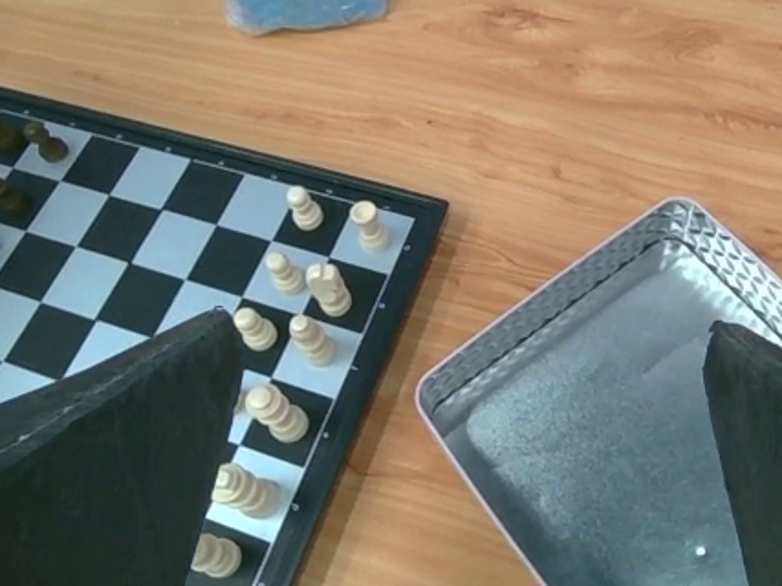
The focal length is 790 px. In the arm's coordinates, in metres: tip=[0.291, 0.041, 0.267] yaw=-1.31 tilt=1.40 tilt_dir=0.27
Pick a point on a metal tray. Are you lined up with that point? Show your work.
Metal tray: at (559, 405)
Going straight down, the gripper lands at: (523, 542)
Error right in the picture ≈ 0.019 m
Error up in the picture ≈ 0.064 m
Picture right, in the arm's axes = (cos(yaw), sin(yaw)) = (cos(-1.31), sin(-1.31)) = (0.258, -0.966)
Picture up, in the arm's axes = (-sin(yaw), cos(yaw)) = (0.966, 0.258)
Move = error right × picture right + error up × picture up = 0.019 × (0.258, -0.966) + 0.064 × (0.966, 0.258) = (0.067, -0.002) m
Goal = tip + move = (0.291, 0.041) + (0.067, -0.002) = (0.358, 0.039) m
Distance to move = √(0.067² + (-0.002)²) = 0.067 m
Lined up (within 0.02 m)? 0.067 ≥ 0.02, so no
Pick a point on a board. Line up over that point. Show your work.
Board: at (151, 231)
Going straight down, the gripper lands at: (523, 542)
Error right in the picture ≈ -0.207 m
Error up in the picture ≈ 0.162 m
Picture right, in the arm's axes = (cos(yaw), sin(yaw)) = (cos(-1.31), sin(-1.31)) = (0.258, -0.966)
Picture up, in the arm's axes = (-sin(yaw), cos(yaw)) = (0.966, 0.258)
Move = error right × picture right + error up × picture up = -0.207 × (0.258, -0.966) + 0.162 × (0.966, 0.258) = (0.103, 0.242) m
Goal = tip + move = (0.291, 0.041) + (0.103, 0.242) = (0.394, 0.283) m
Distance to move = √(0.103² + 0.242²) = 0.263 m
Lined up before the move (within 0.02 m)? 0.263 ≥ 0.02, so no
